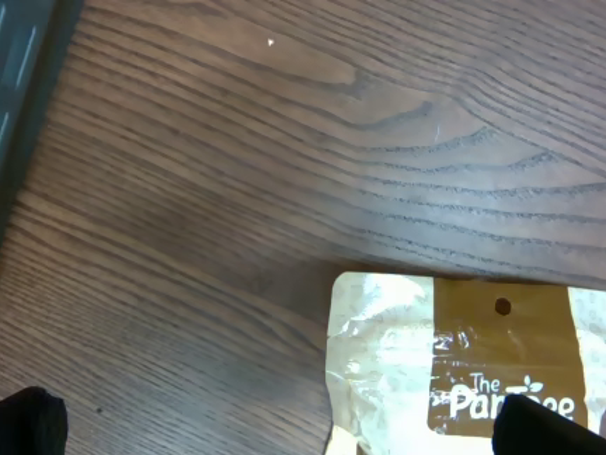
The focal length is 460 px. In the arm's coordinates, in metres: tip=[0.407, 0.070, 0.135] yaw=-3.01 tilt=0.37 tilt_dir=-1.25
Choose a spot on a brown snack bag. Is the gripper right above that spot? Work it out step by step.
Brown snack bag: at (445, 344)
Going straight down, the gripper lands at: (291, 293)
Offset right in the picture ≈ 0.065 m
Offset up in the picture ≈ -0.013 m
Picture right, in the arm's axes = (cos(yaw), sin(yaw)) = (cos(-3.01), sin(-3.01)) = (-0.991, -0.131)
Picture up, in the arm's axes = (-sin(yaw), cos(yaw)) = (0.131, -0.991)
Move = offset right · picture right + offset up · picture up = 0.065 · (-0.991, -0.131) + (-0.013) · (0.131, -0.991) = (-0.066, 0.004) m
Target = tip + move = (0.407, 0.070) + (-0.066, 0.004) = (0.341, 0.074) m
Distance to move = √((-0.066)² + 0.004²) = 0.066 m
Lined up (within 0.02 m)? 0.066 ≥ 0.02, so no
